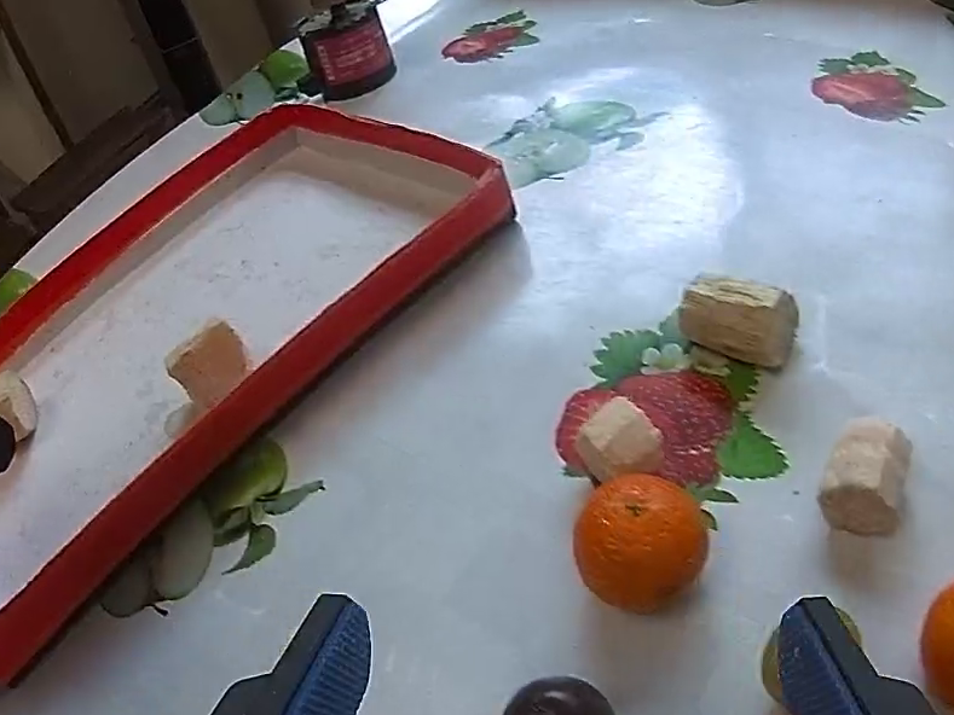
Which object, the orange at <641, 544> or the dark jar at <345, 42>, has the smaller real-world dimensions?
orange
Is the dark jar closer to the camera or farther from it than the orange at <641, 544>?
farther
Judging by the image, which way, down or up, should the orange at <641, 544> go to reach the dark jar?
up
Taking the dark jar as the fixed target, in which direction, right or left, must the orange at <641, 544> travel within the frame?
left
